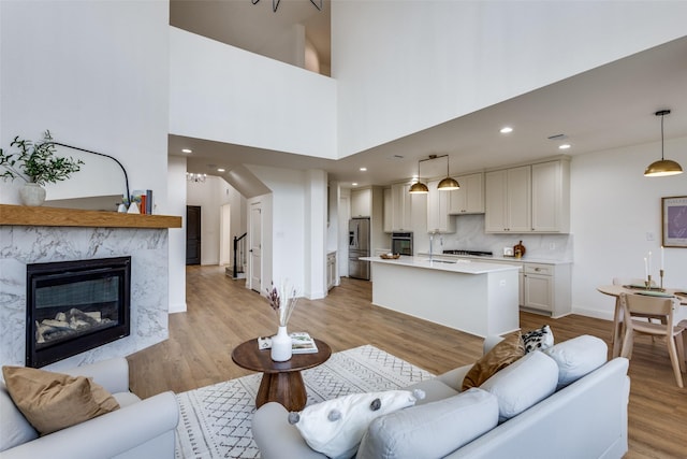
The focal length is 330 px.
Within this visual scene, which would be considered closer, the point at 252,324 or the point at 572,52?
the point at 572,52

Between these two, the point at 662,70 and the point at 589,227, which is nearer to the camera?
the point at 662,70

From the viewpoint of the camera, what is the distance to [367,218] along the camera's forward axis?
29.8ft

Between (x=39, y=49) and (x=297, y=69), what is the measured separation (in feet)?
10.1

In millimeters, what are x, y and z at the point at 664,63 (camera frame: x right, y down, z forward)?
(2361, -1214, 2449)

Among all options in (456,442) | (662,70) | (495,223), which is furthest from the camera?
(495,223)

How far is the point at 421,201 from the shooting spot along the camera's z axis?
25.8 ft

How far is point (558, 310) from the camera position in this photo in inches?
208

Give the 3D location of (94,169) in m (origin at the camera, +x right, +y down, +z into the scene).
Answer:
(-2.61, -0.63, 3.50)

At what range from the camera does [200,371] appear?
3.28 meters

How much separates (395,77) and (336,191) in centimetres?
415

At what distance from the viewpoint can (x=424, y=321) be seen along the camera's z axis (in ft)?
16.1

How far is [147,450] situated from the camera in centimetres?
147

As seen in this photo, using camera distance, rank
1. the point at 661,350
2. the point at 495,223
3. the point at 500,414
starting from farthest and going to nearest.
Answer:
the point at 495,223
the point at 661,350
the point at 500,414

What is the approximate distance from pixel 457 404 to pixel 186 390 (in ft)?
8.35

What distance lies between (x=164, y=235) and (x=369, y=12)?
4.24 m

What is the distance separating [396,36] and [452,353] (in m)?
3.98

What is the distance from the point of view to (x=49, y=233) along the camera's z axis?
3.05 metres

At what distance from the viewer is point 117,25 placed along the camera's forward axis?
12.2 ft

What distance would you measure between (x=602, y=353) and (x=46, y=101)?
192 inches

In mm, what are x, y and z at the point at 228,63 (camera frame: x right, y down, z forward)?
(-1592, -2281, 4602)

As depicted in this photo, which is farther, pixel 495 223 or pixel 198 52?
pixel 495 223

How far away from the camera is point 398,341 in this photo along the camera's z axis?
13.4ft
